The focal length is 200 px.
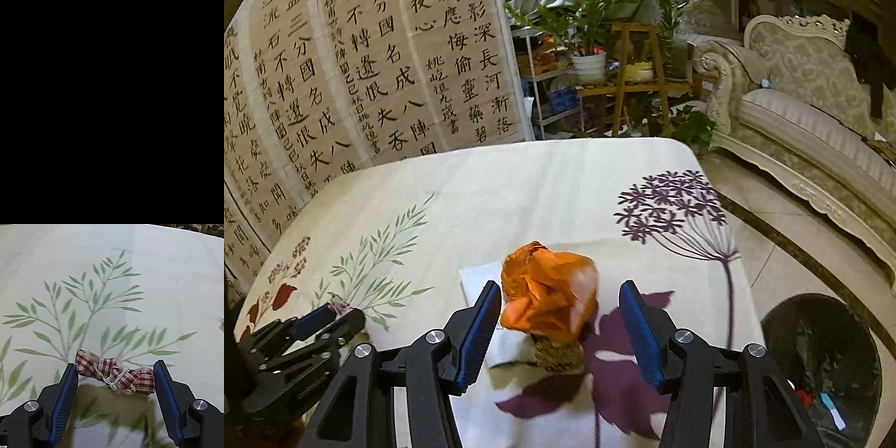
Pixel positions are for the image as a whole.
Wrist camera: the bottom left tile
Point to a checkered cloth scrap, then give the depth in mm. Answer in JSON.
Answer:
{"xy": [115, 375], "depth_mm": 120}

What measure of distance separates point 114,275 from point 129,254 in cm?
5.3

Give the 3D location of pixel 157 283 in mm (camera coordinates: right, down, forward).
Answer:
(50, -58, 208)

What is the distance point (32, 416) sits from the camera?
7.2 cm

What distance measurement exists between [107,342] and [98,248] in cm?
15.4

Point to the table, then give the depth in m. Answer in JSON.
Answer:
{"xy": [144, 270], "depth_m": 0.221}

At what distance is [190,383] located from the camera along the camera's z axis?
0.456ft

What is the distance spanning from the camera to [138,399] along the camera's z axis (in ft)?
0.432

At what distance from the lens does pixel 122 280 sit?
0.684 ft

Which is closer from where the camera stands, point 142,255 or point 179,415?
point 179,415

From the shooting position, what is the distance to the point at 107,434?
11.7 cm

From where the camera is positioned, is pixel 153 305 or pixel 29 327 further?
pixel 153 305

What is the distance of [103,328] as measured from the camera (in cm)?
16.8

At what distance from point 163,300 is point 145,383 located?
0.339 feet

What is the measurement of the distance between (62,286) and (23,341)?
7.5cm

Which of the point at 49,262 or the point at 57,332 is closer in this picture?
the point at 57,332

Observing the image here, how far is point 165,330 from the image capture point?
16.9cm

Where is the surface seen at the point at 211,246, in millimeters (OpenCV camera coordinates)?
(168, -147, 276)

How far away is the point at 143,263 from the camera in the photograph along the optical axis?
0.230m
